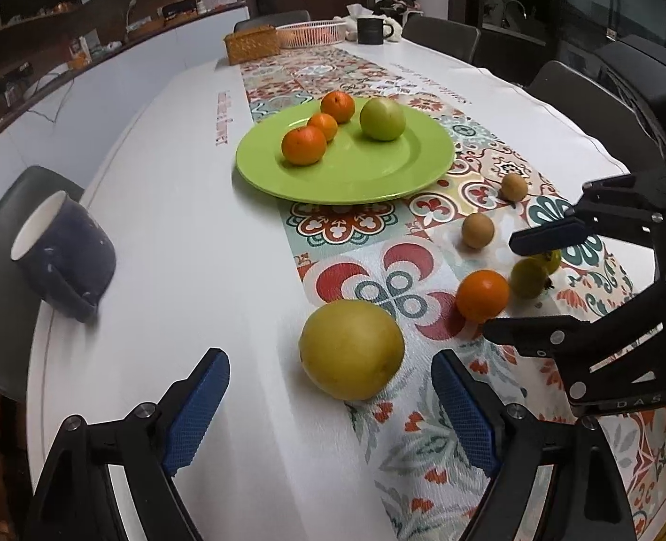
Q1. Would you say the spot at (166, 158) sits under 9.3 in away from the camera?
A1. No

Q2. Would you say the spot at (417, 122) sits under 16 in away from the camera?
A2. Yes

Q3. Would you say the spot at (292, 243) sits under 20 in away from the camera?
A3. Yes

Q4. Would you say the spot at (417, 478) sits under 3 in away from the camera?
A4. No

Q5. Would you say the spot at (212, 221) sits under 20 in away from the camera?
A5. Yes

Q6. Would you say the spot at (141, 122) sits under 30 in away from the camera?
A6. Yes

